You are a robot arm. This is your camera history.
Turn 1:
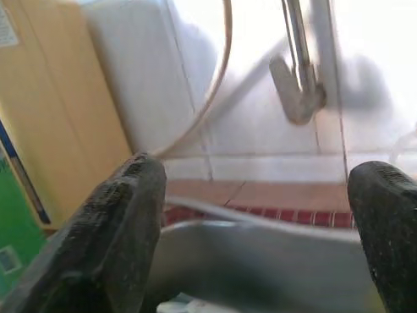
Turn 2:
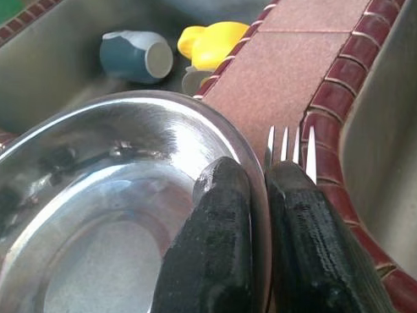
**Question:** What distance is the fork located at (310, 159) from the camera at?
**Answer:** ~5.2 inches

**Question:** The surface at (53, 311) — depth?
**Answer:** ~5.7 inches

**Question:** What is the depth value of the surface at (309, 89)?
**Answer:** ~6.5 inches

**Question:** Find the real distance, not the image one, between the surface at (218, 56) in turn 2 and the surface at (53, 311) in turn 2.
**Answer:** ~11.2 inches

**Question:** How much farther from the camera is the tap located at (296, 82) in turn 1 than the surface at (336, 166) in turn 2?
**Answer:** 6.7 inches

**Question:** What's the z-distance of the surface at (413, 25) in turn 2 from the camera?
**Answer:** ~8.6 inches

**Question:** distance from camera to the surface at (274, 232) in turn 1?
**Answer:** ~14.1 inches

